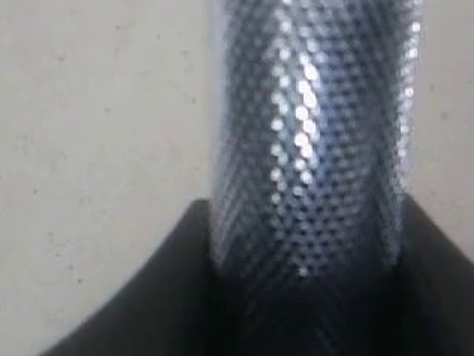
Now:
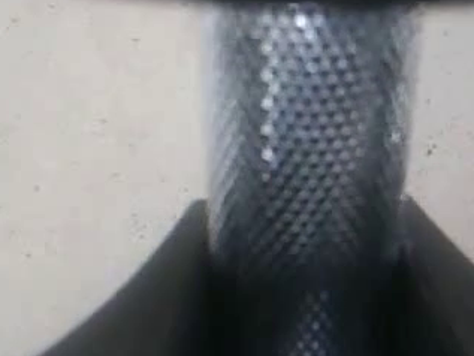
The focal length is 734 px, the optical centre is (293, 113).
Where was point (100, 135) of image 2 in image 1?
[24, 152]
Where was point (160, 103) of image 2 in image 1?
[85, 125]
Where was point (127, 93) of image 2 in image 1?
[53, 112]
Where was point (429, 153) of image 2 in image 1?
hidden
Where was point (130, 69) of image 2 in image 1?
[57, 89]
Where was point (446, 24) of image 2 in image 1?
hidden
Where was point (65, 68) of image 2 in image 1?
out of view
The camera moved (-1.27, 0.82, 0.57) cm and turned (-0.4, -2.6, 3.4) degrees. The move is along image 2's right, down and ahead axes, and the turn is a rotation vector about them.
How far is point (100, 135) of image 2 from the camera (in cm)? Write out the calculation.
Same point in image 1: (24, 152)
Lens distortion: small
With the camera's turn undone = (24, 152) rotated by (0.4, 2.6, -3.4) degrees = (64, 161)
Shift in x = 64 - 100 = -36 px
Pixels from centre = 64 - 293 = -229 px
Depth = (focal length * move right - pixels from centre * move ahead) / shift = (734 * (-1.27) - (-229) * 0.57) / (-36) = (-932.18 - (-130.53)) / (-36) = -801.65 / (-36) = 22.3 cm
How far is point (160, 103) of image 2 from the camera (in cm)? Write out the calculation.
Same point in image 1: (85, 125)
Lens distortion: small
With the camera's turn undone = (85, 125) rotated by (0.4, 2.6, -3.4) degrees = (121, 131)
Shift in x = 121 - 160 = -39 px
Pixels from centre = 121 - 293 = -172 px
Depth = (focal length * move right - pixels from centre * move ahead) / shift = (734 * (-1.27) - (-172) * 0.57) / (-39) = (-932.18 - (-98.04)) / (-39) = -834.14 / (-39) = 21.4 cm
